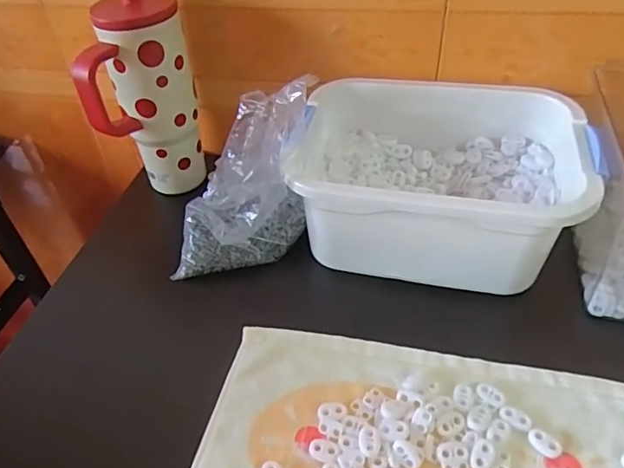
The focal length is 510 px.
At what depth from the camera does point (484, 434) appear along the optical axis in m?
0.380

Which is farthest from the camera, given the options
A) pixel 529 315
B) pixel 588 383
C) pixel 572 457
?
pixel 529 315

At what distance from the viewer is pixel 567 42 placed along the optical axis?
1.600ft

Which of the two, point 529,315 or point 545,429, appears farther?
point 529,315

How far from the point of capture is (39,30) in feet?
2.042

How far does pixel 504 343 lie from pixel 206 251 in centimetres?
29.8

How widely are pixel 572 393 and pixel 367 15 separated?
386 millimetres

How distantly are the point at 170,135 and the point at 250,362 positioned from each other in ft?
0.880

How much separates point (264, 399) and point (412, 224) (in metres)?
0.187

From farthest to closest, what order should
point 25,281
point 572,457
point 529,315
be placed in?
point 25,281
point 529,315
point 572,457

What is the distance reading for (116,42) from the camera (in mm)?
479

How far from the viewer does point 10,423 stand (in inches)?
20.76

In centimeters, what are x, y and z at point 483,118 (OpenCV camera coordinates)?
(17.7, -12.1, 54.2)

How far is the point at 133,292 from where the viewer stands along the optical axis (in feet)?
2.154

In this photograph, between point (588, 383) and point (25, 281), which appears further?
point (25, 281)

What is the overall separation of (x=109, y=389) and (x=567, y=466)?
0.525 meters

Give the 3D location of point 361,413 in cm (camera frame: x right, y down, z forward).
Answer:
(3.7, 13.8, 39.7)

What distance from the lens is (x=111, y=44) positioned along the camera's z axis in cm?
48.2

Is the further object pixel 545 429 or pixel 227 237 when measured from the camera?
pixel 227 237

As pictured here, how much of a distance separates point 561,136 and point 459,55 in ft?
0.410

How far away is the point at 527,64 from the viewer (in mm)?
509

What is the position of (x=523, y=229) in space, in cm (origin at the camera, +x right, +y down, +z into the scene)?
(16.6, -0.4, 41.5)

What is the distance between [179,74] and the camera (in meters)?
0.523
